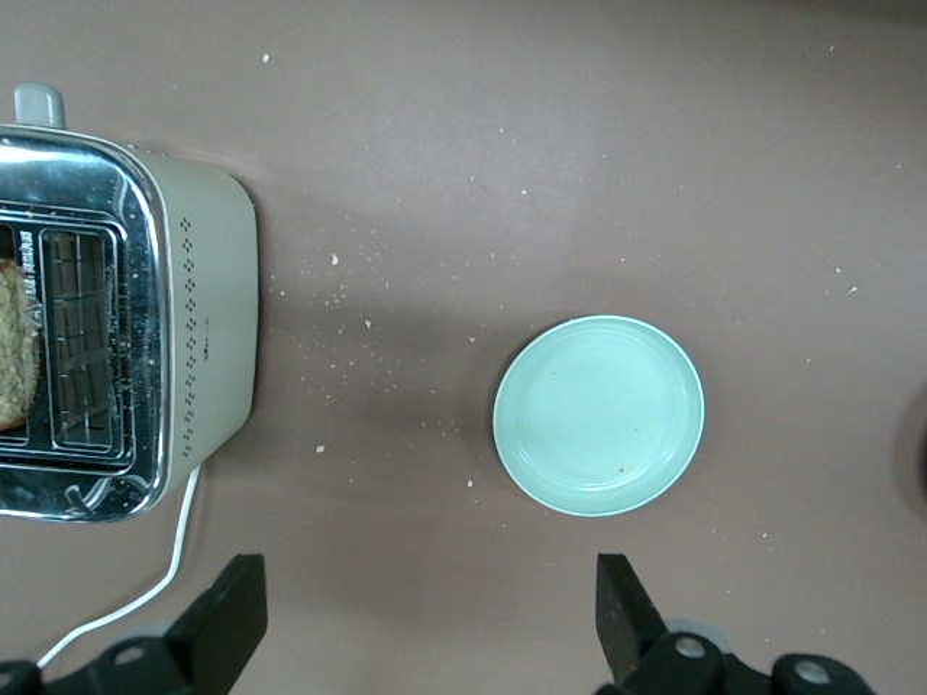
Question: Is the mint-green plate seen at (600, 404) to the gripper's left or to its right?
Answer: right

Question: To point the jaws dead-on at the bread slice, how much should they move horizontally and vertically in the end effector's frame? Answer in inches.
Answer: left: 10.5; up: 2.4

Question: How far must the jaws travel forward to reach the level of the mint-green plate? Answer in inches. Leave out the unit.
Answer: 14.7

Question: How much left-right adjustment before the fingers are lined up with the toaster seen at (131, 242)? Answer in inches.
Answer: left: 7.4

Question: camera view, up or down, to get the fingers pointed at the toaster
Answer: up

Question: Forward distance along the gripper's pointing direction, fingertips to the toaster? Answer in inches. Leave out the unit.
Answer: 6.8

Question: how far in front of the tool tip is the bread slice, along the approach
Answer in inches. Leave out the unit.
Answer: 7.2

